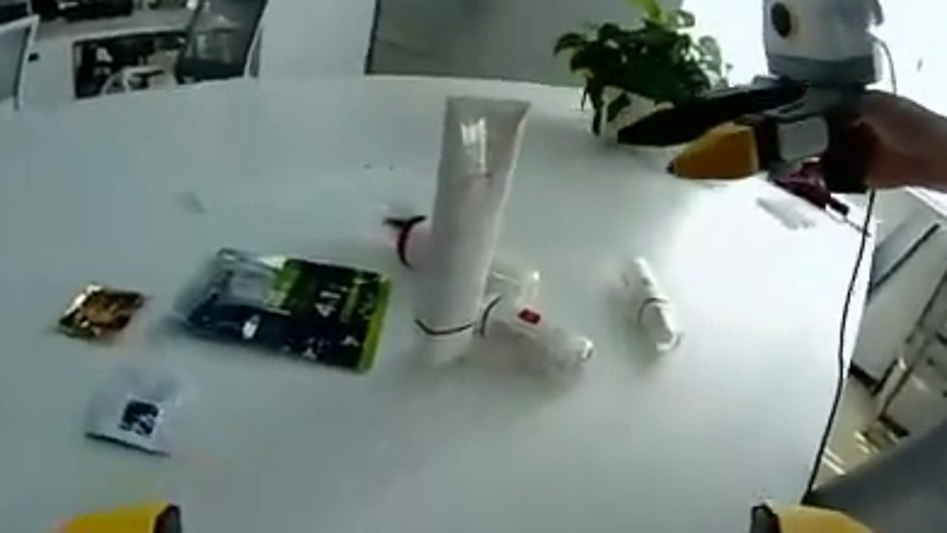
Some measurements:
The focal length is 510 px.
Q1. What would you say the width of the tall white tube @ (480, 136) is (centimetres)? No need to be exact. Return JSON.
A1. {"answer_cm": 4}

